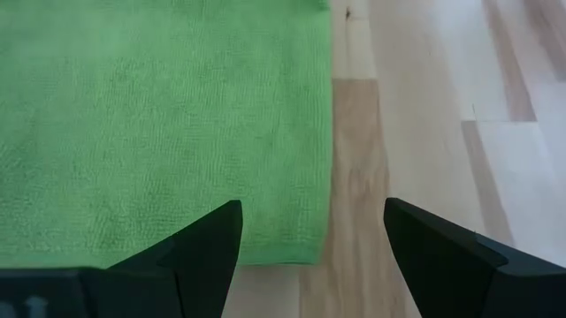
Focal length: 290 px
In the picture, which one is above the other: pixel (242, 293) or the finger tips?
The finger tips.
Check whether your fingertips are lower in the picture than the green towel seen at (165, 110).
Yes.
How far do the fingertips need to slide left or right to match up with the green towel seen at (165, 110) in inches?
Left by 2.9 inches.
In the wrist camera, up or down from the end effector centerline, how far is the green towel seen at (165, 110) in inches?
Up by 1.2 inches.
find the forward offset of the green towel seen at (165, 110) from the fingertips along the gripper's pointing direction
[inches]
2.1 inches.
